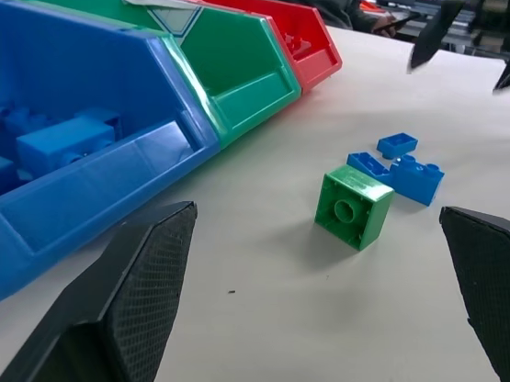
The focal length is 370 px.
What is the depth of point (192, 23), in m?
0.276
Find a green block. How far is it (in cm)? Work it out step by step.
Location: (354, 201)
Edges: (321, 190), (382, 223)
Apparent size = √((382 - 321)² + (223 - 190)²) = 69 px
Actual size ≈ 3.3 cm
Depth = focal length · actual size / apparent size = 370 · 3.3 / 69 = 17.7 cm
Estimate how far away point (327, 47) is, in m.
0.356
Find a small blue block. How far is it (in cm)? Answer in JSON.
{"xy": [397, 145], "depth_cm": 26.2}
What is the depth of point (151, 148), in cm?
15.4
